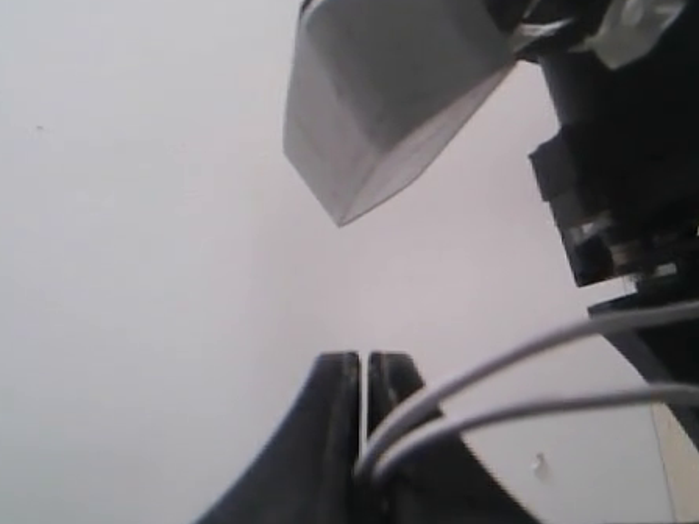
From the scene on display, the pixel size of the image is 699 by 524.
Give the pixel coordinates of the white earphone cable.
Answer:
[582,403]

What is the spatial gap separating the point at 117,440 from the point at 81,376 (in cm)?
5.5

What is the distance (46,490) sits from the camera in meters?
0.569

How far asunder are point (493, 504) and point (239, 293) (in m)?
0.569

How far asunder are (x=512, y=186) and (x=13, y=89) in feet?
1.484

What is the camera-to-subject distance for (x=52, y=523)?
56.5 centimetres

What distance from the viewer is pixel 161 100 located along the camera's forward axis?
66.0 centimetres

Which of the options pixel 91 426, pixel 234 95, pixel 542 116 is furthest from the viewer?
pixel 542 116

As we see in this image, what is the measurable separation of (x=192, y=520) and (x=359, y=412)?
0.529 meters

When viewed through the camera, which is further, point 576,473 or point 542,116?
point 542,116

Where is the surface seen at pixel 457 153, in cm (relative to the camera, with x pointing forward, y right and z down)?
(73.2, 10.4, -10.4)

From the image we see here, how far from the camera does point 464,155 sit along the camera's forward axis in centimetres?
73.3

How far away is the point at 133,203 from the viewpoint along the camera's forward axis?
0.631 metres

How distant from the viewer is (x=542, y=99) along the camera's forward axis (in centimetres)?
78.1

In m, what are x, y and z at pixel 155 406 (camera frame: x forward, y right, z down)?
(0.600, -0.148, 0.109)

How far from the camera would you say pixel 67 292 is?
23.69 inches

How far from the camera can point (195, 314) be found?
0.624 meters

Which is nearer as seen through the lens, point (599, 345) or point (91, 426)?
point (91, 426)
